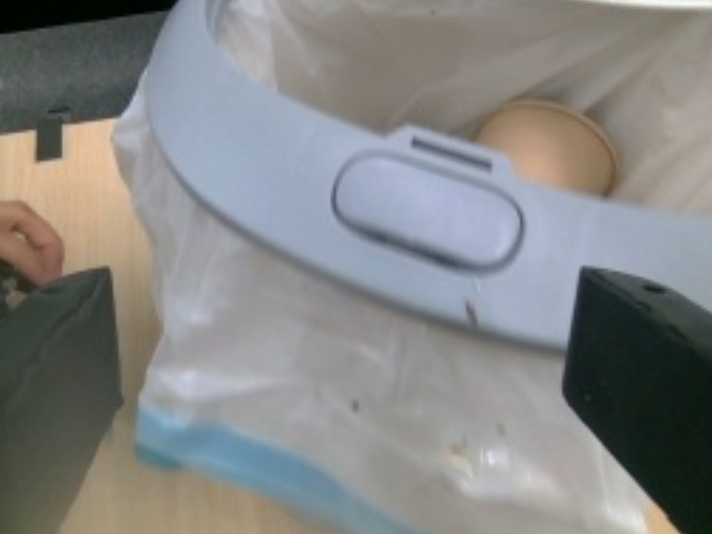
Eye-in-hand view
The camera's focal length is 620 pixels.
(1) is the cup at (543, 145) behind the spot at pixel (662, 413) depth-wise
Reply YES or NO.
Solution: YES
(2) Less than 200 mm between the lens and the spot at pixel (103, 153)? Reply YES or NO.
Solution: NO
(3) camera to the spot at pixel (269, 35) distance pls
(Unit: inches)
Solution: About 9 in
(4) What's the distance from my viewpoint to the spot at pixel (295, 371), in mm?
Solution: About 165 mm
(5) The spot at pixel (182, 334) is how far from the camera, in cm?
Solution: About 17 cm
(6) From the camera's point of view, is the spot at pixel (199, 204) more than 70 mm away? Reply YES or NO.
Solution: YES
